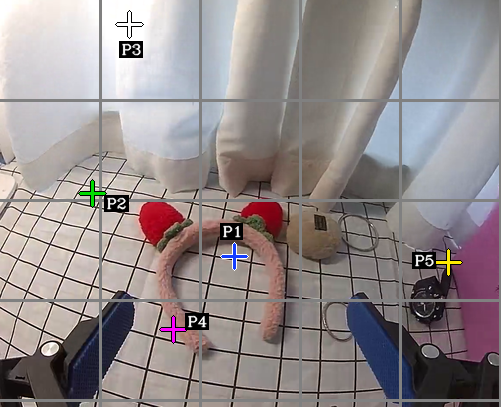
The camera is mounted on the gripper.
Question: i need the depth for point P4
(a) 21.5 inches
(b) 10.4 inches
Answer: b

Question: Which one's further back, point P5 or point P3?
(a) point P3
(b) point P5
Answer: b

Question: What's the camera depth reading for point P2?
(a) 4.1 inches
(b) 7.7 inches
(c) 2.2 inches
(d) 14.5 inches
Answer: d

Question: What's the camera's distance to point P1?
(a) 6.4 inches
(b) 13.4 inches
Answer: b

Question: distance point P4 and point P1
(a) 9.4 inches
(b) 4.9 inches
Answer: b

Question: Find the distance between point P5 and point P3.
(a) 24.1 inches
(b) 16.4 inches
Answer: a

